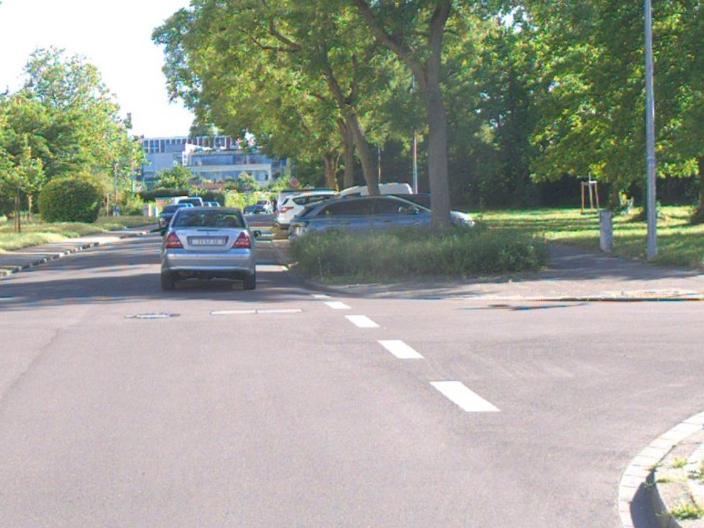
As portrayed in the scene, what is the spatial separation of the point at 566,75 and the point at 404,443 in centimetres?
5333

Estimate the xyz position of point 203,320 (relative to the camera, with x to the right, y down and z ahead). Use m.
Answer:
(-1.93, 0.69, 17.29)

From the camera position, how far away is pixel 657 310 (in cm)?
1744

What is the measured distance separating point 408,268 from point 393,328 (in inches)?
367

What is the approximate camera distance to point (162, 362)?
12785mm

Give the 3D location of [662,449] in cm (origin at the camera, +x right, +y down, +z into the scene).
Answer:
(192, 110, 865)

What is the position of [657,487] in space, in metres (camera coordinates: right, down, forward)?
(1.66, 1.16, 7.58)

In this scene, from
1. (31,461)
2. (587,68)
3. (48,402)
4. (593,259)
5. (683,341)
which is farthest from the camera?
(587,68)

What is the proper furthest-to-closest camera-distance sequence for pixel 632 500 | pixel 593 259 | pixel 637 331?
pixel 593 259 > pixel 637 331 > pixel 632 500

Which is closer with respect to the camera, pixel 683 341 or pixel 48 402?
pixel 48 402

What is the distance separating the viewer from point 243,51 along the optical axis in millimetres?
42985

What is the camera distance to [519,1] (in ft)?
91.3

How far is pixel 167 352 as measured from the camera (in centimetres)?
1375

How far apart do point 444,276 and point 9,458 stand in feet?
56.5

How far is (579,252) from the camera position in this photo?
30380 millimetres

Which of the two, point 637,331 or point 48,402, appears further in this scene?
point 637,331

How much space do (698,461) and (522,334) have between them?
693 centimetres

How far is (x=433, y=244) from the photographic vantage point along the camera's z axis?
2601cm

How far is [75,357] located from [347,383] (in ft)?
11.1

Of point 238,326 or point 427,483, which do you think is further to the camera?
point 238,326

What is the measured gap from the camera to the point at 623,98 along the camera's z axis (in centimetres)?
4685

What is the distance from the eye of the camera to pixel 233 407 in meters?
10.1

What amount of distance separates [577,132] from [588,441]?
47995 mm
